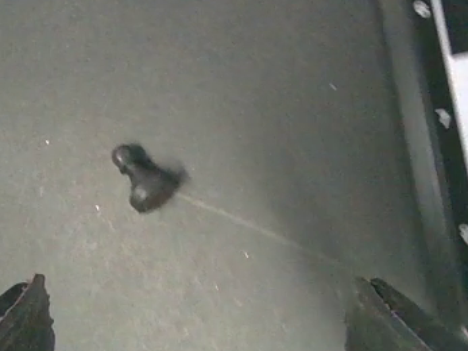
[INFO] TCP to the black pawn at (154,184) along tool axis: 7.7 centimetres
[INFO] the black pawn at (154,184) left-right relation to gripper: left
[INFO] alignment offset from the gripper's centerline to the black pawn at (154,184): 1.4 centimetres to the left, 2.2 centimetres down
